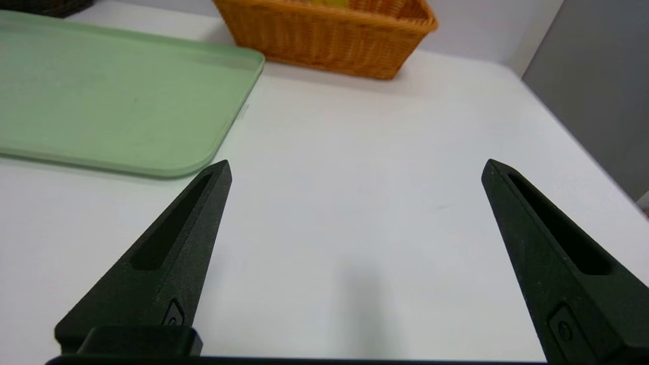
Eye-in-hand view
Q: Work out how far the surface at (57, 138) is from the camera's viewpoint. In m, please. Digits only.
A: 0.274
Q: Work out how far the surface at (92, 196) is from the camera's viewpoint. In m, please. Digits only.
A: 0.235
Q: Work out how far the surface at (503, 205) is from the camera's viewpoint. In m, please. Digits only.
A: 0.104
